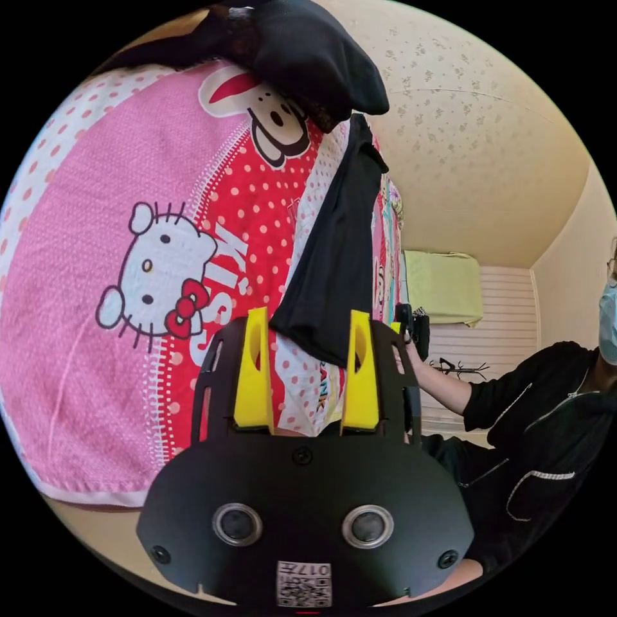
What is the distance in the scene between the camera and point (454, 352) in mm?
1909

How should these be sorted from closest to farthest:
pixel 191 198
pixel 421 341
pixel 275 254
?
pixel 191 198 → pixel 275 254 → pixel 421 341

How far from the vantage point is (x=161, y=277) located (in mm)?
78

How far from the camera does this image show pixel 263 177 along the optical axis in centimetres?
13.7

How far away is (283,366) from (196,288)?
0.10m

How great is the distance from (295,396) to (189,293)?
132mm

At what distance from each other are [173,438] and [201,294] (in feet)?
0.29

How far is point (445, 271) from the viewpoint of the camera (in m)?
1.92

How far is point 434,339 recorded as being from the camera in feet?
6.83

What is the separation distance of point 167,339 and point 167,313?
14 millimetres

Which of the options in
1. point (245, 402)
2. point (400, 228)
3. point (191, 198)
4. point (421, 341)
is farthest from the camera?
point (400, 228)

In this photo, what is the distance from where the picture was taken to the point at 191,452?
0.140 feet

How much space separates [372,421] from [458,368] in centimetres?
263.1

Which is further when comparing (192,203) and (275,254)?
(275,254)

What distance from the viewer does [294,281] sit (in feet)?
0.58

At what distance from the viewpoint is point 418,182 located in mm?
1095

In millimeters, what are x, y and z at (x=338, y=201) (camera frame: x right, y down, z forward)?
(42, -178, 250)

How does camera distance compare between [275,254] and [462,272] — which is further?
[462,272]

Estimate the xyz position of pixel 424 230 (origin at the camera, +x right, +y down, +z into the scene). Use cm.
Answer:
(125.5, -94.3, 166.3)

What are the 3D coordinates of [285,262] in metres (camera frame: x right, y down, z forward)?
(-0.026, -0.050, 0.168)

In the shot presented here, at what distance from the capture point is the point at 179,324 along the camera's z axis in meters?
0.09

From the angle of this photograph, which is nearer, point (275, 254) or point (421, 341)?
point (275, 254)

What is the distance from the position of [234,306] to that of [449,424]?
2.72m
